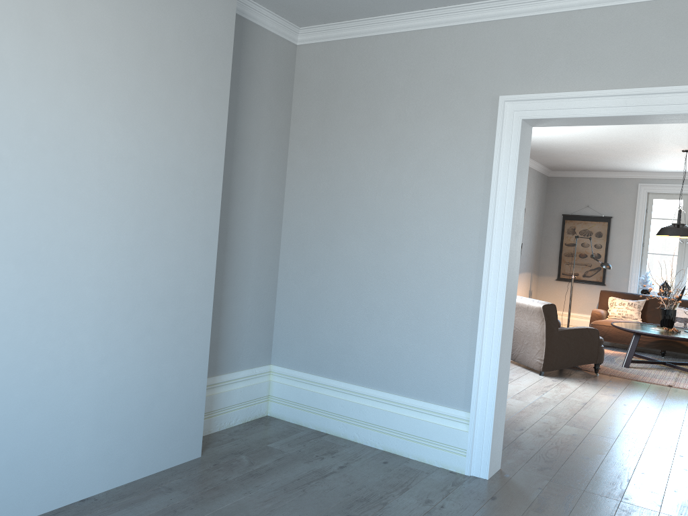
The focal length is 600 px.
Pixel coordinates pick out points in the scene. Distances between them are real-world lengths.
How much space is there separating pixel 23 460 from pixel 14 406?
0.25 metres

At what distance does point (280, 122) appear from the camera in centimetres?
417

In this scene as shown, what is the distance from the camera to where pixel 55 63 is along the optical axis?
2483mm

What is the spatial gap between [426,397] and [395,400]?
0.21 m

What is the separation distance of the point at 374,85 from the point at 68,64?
196 cm

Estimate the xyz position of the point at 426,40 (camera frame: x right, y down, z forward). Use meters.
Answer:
(0.52, -1.33, 3.70)

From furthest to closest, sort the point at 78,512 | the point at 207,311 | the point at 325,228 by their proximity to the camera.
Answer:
the point at 325,228 > the point at 207,311 > the point at 78,512

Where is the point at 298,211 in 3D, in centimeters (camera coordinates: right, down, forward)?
(-32, -30, 421)

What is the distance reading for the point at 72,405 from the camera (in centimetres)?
269

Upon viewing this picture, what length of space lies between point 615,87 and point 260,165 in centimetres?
220

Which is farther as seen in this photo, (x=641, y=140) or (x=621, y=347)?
(x=621, y=347)

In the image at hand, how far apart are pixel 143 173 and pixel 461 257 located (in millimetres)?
1845

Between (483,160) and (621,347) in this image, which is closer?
(483,160)

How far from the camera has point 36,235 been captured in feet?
8.13

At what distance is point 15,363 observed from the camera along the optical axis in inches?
96.6

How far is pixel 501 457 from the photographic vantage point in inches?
150

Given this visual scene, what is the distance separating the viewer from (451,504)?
3.06 metres

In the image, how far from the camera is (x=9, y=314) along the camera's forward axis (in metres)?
2.41

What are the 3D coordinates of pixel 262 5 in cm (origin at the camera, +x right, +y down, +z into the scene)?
(-52, -158, 378)

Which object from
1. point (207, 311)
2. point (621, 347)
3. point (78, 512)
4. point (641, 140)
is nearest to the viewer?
point (78, 512)

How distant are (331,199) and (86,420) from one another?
2055 mm

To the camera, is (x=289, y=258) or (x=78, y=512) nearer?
(x=78, y=512)

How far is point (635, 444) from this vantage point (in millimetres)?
4319
